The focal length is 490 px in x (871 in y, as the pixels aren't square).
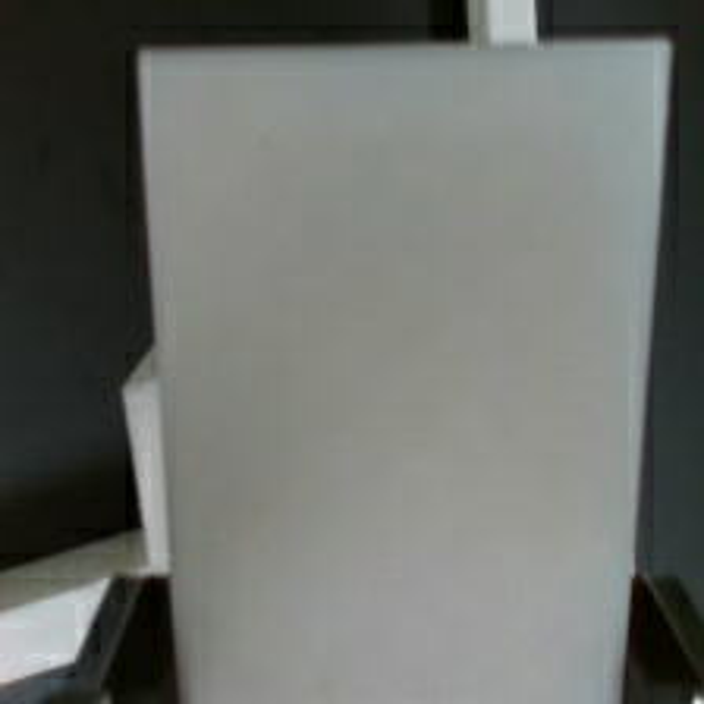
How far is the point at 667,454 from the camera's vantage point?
0.276 m

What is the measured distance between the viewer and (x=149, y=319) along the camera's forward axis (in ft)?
0.807

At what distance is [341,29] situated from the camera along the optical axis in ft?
0.775

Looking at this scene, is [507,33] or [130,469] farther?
[130,469]

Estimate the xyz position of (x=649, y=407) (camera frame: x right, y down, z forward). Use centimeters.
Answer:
(15.9, 1.9, 27.2)

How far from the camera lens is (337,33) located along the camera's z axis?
23.7 cm

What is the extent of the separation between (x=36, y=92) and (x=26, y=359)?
73 millimetres

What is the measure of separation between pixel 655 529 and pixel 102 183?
310mm

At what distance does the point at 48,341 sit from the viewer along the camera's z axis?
0.801 feet

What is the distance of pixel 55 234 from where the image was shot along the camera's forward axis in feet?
0.782

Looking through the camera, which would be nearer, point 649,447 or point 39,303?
point 39,303

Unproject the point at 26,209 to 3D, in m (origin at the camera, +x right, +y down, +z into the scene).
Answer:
(-0.157, -0.037, 0.236)

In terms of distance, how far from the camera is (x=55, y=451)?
9.87 inches

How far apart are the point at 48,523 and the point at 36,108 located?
0.381 feet

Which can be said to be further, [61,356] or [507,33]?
[61,356]

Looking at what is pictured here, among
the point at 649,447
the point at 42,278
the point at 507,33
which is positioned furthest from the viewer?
the point at 649,447

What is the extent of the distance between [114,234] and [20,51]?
0.061m

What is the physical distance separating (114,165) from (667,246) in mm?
279

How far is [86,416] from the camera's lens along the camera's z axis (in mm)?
250

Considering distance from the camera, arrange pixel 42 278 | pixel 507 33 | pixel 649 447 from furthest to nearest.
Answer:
pixel 649 447
pixel 42 278
pixel 507 33

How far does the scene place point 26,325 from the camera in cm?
24.2

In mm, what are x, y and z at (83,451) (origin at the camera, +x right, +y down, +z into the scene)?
(-138, 30, 252)

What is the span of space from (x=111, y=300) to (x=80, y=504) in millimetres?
63
